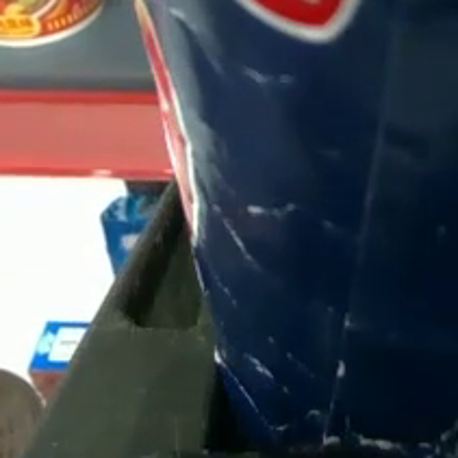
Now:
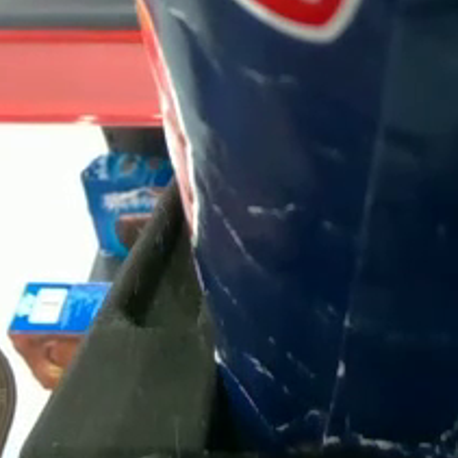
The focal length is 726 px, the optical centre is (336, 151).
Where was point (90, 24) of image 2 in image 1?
[121, 87]
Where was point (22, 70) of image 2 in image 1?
[58, 128]
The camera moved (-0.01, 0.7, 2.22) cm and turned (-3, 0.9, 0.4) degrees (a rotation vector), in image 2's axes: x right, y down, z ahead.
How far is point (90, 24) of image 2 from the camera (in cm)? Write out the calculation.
Match in image 1: (121, 87)
Lens distortion: small
Corrected for the turn = (121, 87) rotated by (3, -0.9, -0.4) degrees = (107, 50)
Parallax in y = 50 - 24 = 26 px
Pixels from centre = 50 - 151 = -101 px
Depth = (focal length × move down - pixels from centre × move ahead) / parallax = (726 × 0.7 - (-101) × 2.22) / 26 = (508.2 - (-224.22)) / 26 = 732.42 / 26 = 28.2 cm
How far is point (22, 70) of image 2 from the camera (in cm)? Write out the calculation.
Match in image 1: (58, 128)
Lens distortion: small
Corrected for the turn = (58, 128) rotated by (3, -0.9, -0.4) degrees = (44, 92)
Parallax in x = 44 - 22 = 22 px
Pixels from centre = 44 - 336 = -292 px
Depth = (focal length × move right - pixels from centre × move ahead) / parallax = (726 × (-0.01) - (-292) × 2.22) / 22 = (-7.26 - (-648.24)) / 22 = 640.98 / 22 = 29.1 cm
